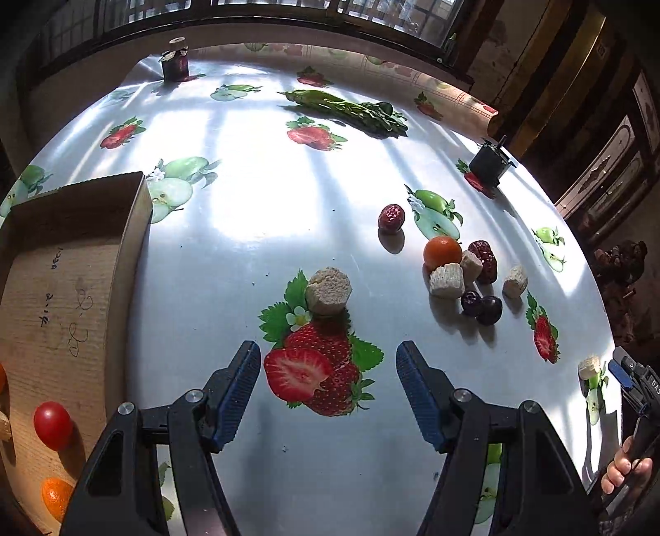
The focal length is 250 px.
<question>Depth of the spot at pixel (486, 337) from the viewer in centimetres?</question>
<answer>Close to 18.4 centimetres.</answer>
<question>Camera-to-tan chunk @ (328, 292) range in centimetres?</question>
<answer>That's 15.1 centimetres.</answer>
